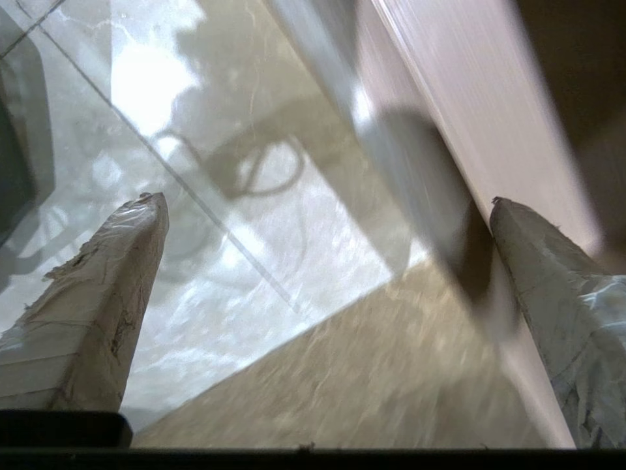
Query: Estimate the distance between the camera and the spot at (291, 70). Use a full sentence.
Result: Relative to the camera, the spot at (291, 70) sits at a depth of 52.2 centimetres.
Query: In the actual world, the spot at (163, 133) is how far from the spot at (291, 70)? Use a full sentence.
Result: In the real scene, the spot at (163, 133) and the spot at (291, 70) are separated by 18.0 centimetres, point to point.
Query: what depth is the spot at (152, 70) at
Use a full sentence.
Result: The spot at (152, 70) is at a depth of 50.2 centimetres.
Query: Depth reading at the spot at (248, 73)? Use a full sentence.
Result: The distance between the lens and the spot at (248, 73) is 51.7 centimetres.
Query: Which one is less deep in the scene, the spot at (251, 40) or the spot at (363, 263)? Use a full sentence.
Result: Looking at the spot at (251, 40) and the spot at (363, 263), what sits nearer the lens is the spot at (251, 40).
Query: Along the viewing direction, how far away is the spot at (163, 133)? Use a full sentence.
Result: Along the camera's viewing axis, the spot at (163, 133) is 53.6 centimetres out.
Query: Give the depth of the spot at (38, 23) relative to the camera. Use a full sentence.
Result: Looking through the camera, the spot at (38, 23) is about 46.7 centimetres away.
